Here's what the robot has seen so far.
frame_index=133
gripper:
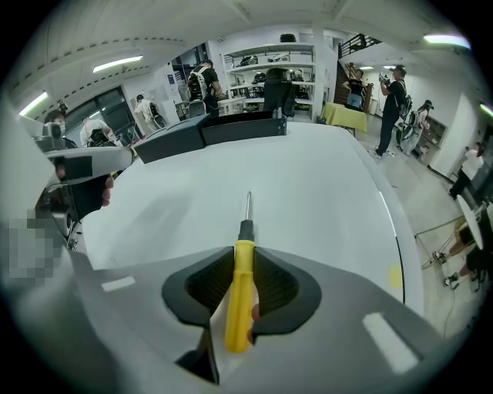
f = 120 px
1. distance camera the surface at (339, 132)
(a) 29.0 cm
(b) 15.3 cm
(a)
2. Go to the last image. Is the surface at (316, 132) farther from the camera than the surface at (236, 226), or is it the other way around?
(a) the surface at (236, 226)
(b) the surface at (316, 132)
(b)
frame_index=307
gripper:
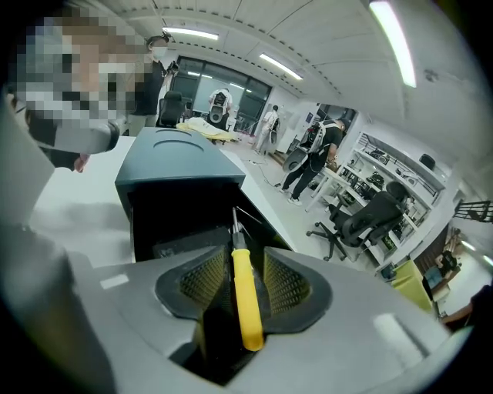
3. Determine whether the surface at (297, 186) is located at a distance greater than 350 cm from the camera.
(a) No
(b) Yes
(a)
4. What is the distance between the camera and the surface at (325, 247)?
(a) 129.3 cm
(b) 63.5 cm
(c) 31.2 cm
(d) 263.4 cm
(a)
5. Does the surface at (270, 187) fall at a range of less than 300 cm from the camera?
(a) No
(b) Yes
(b)
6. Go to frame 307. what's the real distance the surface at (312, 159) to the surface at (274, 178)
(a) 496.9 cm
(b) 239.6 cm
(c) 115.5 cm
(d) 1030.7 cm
(c)
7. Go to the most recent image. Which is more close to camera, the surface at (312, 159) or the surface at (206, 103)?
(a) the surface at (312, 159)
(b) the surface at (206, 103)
(a)
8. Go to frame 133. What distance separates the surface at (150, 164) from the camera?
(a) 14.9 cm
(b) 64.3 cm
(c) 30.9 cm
(c)
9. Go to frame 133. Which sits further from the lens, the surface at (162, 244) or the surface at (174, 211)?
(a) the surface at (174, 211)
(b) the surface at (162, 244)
(a)
